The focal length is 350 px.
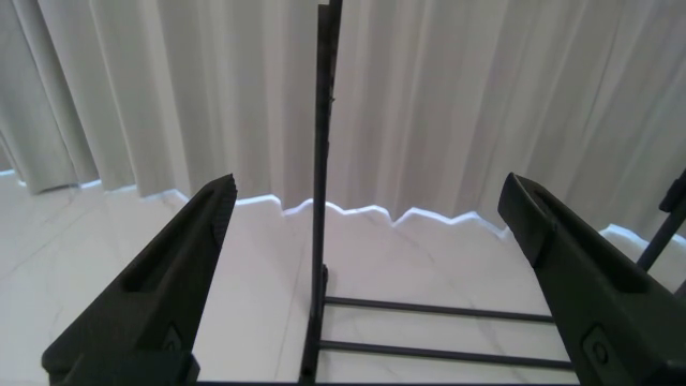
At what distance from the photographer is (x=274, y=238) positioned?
1.190 meters

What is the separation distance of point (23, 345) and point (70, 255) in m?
0.303

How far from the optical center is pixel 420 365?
832 millimetres

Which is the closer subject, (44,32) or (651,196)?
(44,32)

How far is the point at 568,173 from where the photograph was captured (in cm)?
125.3

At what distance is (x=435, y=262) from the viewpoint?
115.5cm

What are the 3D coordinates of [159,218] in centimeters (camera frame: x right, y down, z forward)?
(-63.6, 7.9, 121.2)

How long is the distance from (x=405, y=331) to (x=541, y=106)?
2.807ft

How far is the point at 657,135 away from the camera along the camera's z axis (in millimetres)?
1200

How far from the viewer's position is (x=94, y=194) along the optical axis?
1289 mm

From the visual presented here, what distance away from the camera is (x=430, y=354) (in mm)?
852

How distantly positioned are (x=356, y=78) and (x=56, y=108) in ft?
3.392

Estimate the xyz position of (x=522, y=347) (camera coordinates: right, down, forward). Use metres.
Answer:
(0.471, 0.395, 0.895)

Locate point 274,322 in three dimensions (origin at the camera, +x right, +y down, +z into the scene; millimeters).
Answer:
(-171, 329, 904)

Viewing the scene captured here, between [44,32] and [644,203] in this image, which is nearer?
[44,32]

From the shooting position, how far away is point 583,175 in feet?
4.200

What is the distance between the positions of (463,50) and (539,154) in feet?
1.564

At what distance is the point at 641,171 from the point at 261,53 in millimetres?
1434

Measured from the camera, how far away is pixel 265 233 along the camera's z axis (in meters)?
1.202

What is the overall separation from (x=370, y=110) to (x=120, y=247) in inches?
36.20
